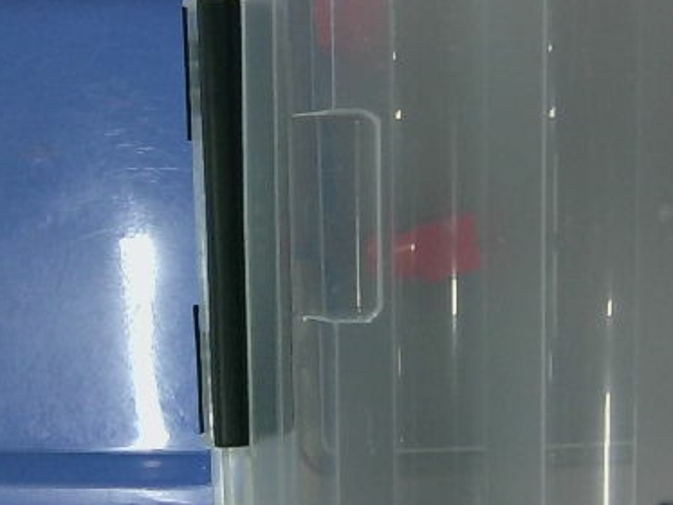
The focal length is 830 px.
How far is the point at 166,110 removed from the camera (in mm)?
492

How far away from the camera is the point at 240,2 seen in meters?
0.318

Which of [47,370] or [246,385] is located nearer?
[246,385]

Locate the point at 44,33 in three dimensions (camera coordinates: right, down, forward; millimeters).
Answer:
(-172, -129, 486)

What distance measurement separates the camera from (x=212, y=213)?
327 millimetres

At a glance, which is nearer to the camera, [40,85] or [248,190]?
[248,190]

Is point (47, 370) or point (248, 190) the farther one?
point (47, 370)

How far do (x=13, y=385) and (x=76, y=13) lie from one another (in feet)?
0.742

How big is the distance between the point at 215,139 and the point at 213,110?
1.1cm

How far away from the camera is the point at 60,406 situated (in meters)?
0.514

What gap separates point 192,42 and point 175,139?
0.176 m

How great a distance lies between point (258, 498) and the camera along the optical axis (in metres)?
0.346

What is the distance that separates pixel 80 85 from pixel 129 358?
6.52 inches

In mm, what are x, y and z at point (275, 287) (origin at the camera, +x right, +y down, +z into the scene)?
(-24, 14, 333)

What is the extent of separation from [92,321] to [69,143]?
108 mm

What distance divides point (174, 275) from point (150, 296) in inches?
0.76

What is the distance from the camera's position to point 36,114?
492 mm

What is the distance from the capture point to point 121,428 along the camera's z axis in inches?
20.30

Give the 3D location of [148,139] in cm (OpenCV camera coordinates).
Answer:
(-11.2, -6.7, 49.4)

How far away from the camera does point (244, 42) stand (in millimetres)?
319

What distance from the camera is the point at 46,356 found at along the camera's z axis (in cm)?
50.9
